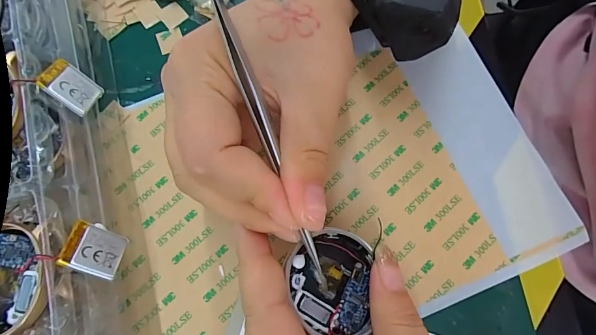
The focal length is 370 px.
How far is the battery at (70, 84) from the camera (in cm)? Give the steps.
Edge pixels: (45, 69), (93, 105)
True span ≈ 2.8 cm
Span in pixels = √((93 − 45)² + (105 − 69)²) = 60 px
Distance = focal length × true span / span in pixels = 370 × 2.8 / 60 = 17.3 cm
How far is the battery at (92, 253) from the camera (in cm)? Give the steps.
Edge pixels: (66, 240), (120, 262)
True span ≈ 2.4 cm
Span in pixels = √((120 − 66)² + (262 − 240)²) = 58 px
Distance = focal length × true span / span in pixels = 370 × 2.4 / 58 = 15.3 cm
